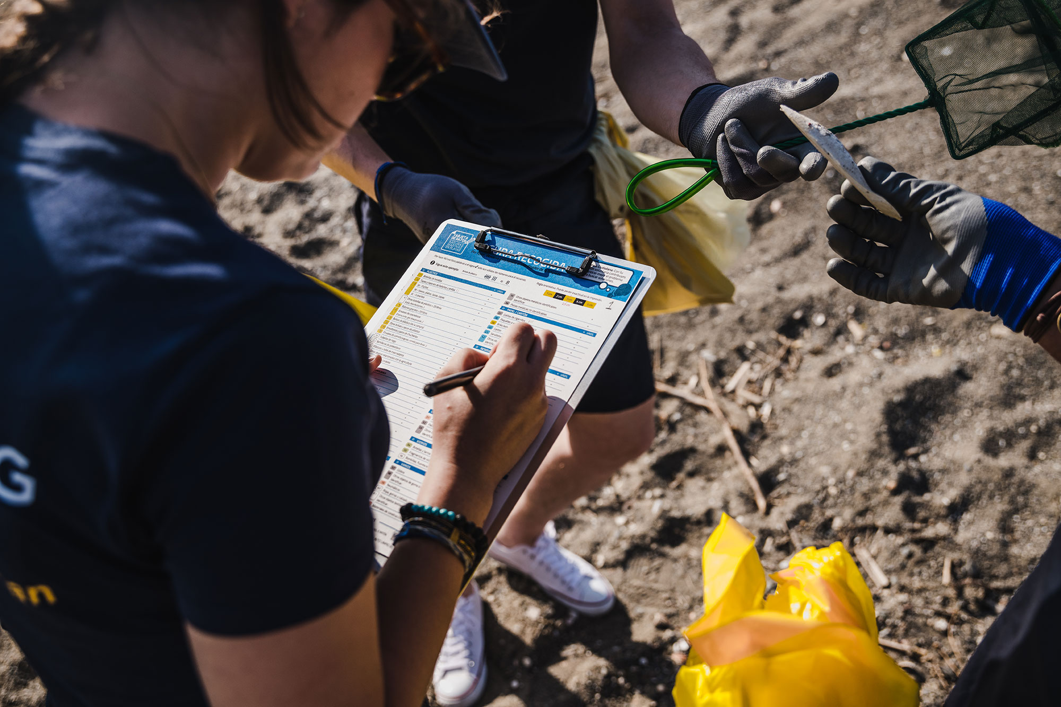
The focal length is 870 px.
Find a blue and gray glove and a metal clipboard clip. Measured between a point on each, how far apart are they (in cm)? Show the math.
Blue and gray glove: at (754, 132), depth ~ 84.0 cm
Metal clipboard clip: at (538, 241), depth ~ 83.4 cm
Gap in the image plane ~ 23.5 cm
Depth gap = 84.0 - 83.4 = 0.6 cm
Distance = sqrt(gap in the image plane**2 + depth gap**2) = sqrt(23.5**2 + 0.6**2) = 23.5 cm
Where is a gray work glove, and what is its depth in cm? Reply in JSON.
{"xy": [908, 242], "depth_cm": 78.8}
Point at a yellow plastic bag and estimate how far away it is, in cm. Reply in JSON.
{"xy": [674, 232], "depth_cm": 108.3}
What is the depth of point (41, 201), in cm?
46.2
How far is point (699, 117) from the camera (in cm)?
88.1
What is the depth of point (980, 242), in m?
0.739
